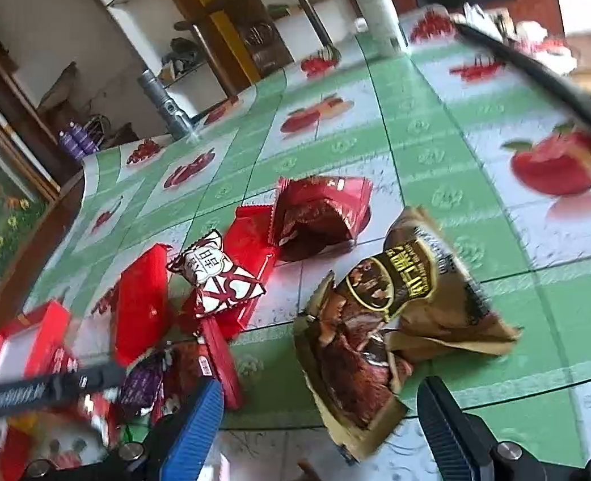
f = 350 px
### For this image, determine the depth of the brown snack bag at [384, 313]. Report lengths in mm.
117 millimeters

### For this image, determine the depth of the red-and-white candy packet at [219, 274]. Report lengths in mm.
195 millimeters

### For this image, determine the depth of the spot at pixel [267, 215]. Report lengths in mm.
253 millimeters

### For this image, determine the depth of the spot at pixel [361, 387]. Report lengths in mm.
111 millimeters

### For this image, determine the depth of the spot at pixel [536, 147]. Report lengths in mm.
194 millimeters

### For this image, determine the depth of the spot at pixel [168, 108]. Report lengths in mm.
591 millimeters

